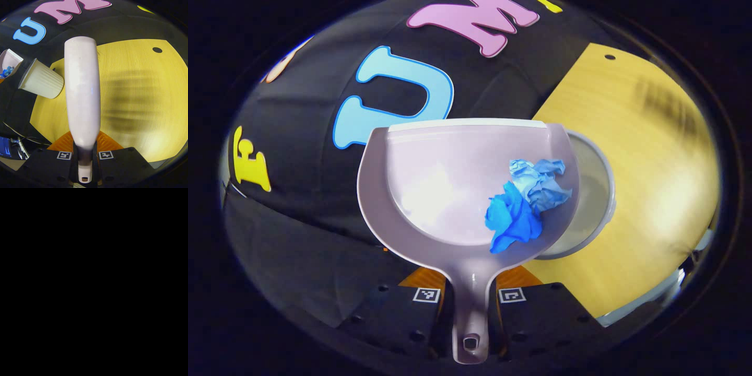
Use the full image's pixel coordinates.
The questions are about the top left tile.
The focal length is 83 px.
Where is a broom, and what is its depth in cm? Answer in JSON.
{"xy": [82, 91], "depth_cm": 8.9}
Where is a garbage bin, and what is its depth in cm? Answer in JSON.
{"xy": [41, 79], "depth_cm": 41.0}
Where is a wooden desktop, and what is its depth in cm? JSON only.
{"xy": [150, 104], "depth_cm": 20.9}
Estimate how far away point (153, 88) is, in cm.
21.7
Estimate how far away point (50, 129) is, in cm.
43.8
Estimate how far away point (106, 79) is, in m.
0.354
